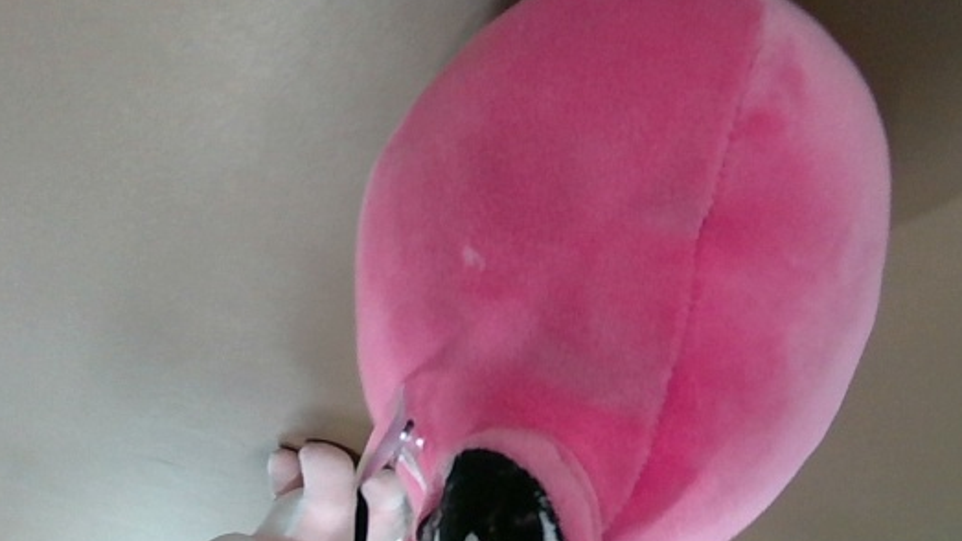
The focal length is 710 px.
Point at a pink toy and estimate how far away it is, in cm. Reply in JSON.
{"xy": [624, 218], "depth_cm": 14.8}
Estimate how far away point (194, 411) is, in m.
0.549
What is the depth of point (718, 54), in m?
0.146
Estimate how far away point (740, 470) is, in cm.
15.8
